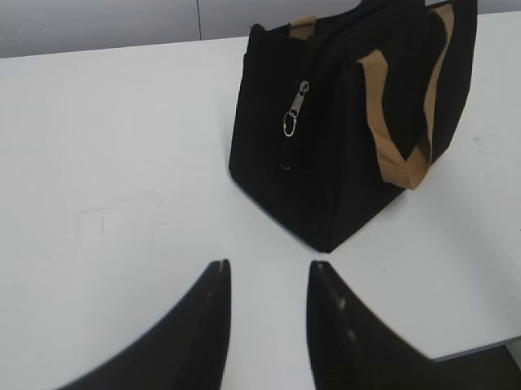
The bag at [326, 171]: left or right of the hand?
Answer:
right
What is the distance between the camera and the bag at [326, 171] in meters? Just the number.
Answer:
0.324
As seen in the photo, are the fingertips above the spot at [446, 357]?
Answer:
yes
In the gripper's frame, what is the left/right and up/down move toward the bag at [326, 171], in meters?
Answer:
right by 0.048, then down by 0.031
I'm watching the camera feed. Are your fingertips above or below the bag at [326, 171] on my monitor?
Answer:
below
